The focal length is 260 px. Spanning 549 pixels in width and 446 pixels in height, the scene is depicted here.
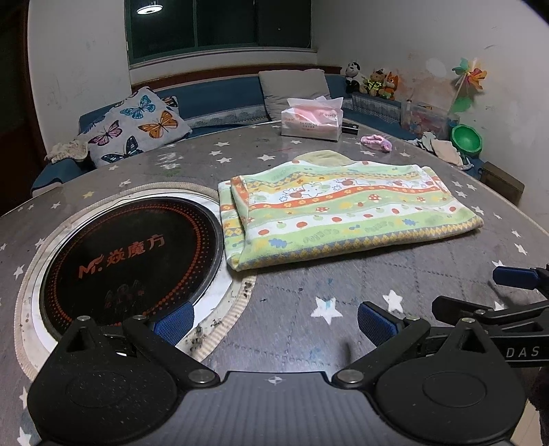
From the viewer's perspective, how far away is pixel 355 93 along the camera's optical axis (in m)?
1.960

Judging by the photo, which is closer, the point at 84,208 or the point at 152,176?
the point at 84,208

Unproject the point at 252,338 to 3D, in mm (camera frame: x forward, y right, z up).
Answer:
(173, -17, -70)

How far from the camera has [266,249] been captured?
0.691ft

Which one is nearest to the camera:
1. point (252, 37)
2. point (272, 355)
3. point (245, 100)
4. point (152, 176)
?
point (272, 355)

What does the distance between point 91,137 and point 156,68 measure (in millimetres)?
1100

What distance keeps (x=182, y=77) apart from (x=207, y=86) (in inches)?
16.14

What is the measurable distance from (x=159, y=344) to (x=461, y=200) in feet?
1.380

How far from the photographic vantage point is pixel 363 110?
195.5 cm

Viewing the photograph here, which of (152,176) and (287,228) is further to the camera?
(152,176)

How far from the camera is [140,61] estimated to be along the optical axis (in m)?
1.658

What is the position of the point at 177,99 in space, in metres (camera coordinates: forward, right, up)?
(1.481, -0.688, 0.983)

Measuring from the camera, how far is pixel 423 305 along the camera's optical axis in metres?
0.187

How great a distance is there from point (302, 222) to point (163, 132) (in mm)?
1381

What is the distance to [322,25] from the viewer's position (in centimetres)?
203.4

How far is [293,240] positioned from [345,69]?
266.5cm

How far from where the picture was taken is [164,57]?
169.3 cm

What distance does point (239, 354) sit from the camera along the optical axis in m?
0.163

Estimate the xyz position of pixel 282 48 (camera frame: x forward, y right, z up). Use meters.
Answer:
(2.166, 0.071, 2.067)

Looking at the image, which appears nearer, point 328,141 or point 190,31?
point 328,141

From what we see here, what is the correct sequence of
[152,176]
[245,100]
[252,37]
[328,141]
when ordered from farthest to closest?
[252,37]
[245,100]
[328,141]
[152,176]

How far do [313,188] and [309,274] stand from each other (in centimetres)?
11.3

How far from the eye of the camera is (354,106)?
2.021 meters
